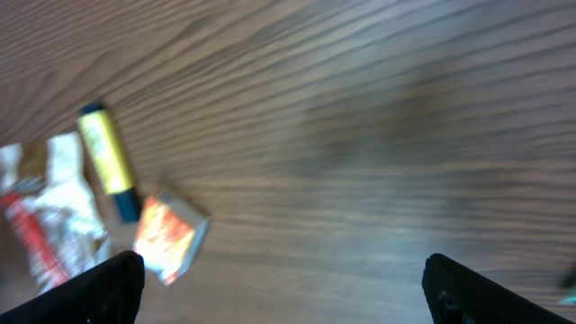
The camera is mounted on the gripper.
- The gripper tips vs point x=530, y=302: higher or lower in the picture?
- higher
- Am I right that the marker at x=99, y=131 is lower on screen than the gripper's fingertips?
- no
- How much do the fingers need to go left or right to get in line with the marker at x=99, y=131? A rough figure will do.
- 17 centimetres to the left
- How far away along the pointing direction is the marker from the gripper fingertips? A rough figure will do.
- 17 centimetres
